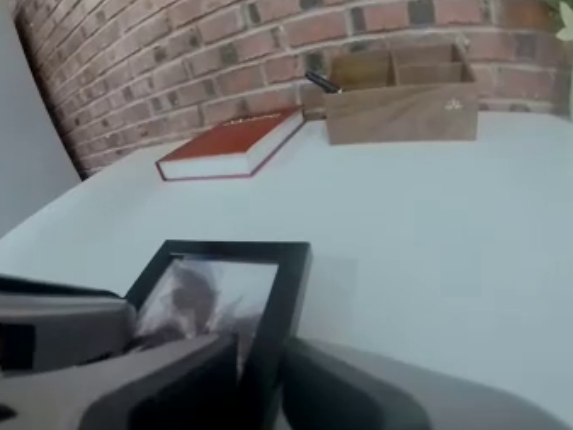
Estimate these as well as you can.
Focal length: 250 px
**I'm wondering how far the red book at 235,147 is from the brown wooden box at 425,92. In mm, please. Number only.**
247

